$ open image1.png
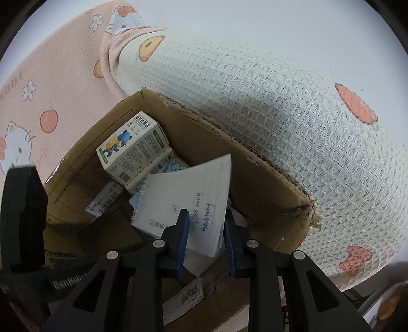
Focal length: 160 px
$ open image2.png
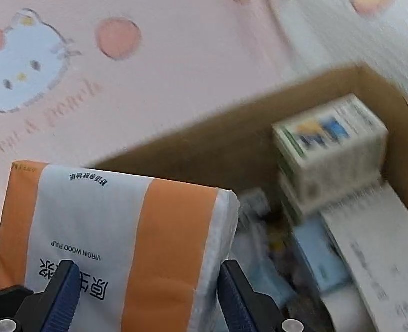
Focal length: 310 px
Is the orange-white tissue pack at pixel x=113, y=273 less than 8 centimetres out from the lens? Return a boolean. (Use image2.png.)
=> False
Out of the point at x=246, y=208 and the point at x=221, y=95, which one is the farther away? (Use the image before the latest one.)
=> The point at x=246, y=208.
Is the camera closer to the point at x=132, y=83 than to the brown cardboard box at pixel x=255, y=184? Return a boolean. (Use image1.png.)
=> False
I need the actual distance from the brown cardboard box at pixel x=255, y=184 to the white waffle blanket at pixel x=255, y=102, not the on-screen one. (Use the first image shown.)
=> ~7.1 centimetres.
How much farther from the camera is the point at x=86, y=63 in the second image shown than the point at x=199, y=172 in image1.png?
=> 29.9 centimetres.
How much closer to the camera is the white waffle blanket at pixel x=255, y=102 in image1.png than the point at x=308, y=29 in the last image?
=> 20.9 centimetres.
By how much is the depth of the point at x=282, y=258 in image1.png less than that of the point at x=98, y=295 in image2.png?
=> 4.6 centimetres.
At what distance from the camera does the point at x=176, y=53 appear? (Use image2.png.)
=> ~45.6 centimetres.
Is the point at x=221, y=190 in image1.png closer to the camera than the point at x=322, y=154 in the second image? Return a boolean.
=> True
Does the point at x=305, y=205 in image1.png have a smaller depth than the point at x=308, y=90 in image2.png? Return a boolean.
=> True
